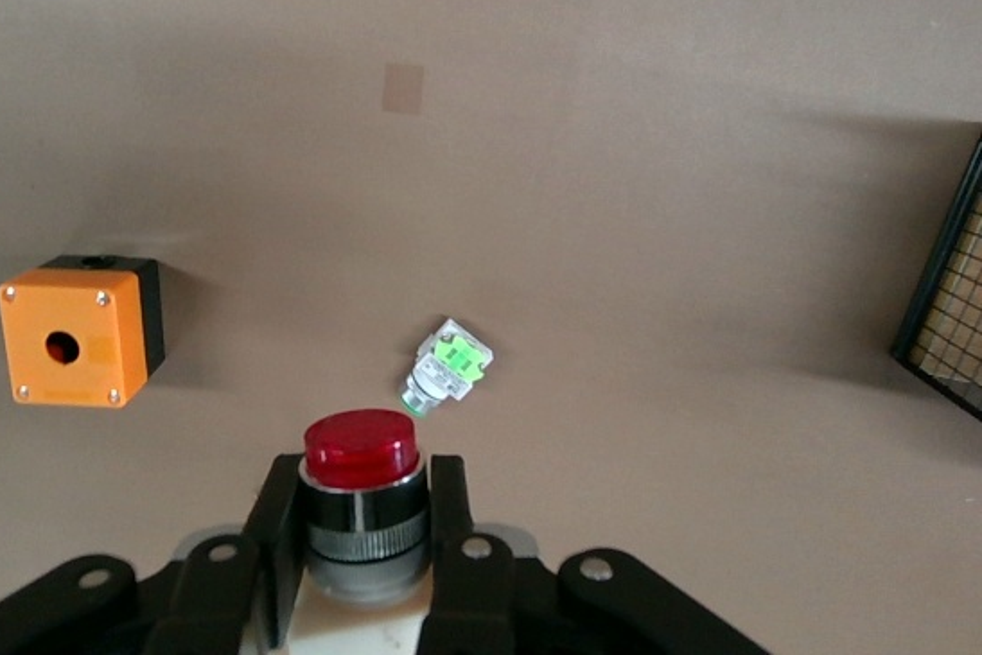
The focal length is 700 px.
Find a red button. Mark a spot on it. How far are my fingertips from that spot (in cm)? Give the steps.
Where the fingertips would meet: at (369, 495), depth ≈ 16.4 cm
Red button: at (358, 449), depth ≈ 13.9 cm
Forward = object depth - fingertip depth = 13.9 - 16.4 = -2.5 cm
Right of the fingertips ≈ -0.1 cm
Down from the fingertips ≈ -1.9 cm
Straight-line distance = √(forward² + right² + down²) = √((-2.5)² + (-0.1)² + (-1.9)²) = 3.1 cm
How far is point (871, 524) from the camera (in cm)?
48.8
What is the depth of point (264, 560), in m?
0.122
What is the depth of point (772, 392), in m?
0.465
